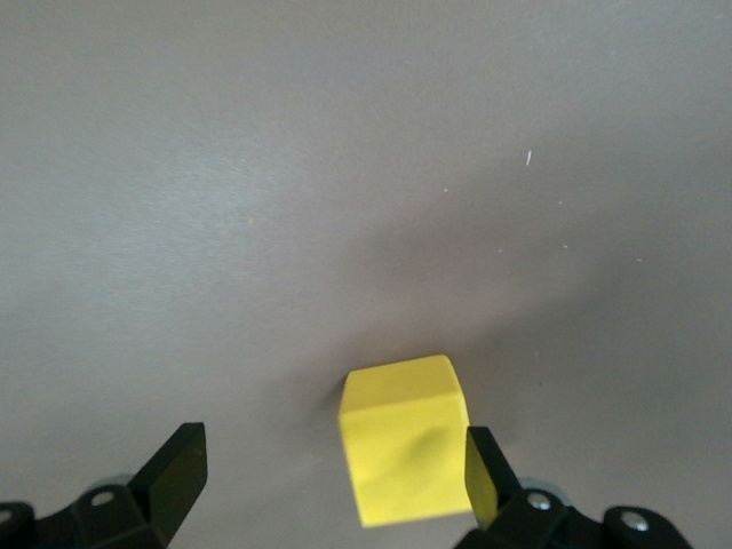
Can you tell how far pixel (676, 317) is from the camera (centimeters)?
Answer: 20.7
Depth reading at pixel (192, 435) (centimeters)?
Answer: 13.9
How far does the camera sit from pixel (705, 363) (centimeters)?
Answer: 20.9
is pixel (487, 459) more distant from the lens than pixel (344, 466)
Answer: no
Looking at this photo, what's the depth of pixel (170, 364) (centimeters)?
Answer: 22.0
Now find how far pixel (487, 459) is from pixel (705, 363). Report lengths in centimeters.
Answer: 15.4
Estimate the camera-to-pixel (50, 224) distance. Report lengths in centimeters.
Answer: 21.3
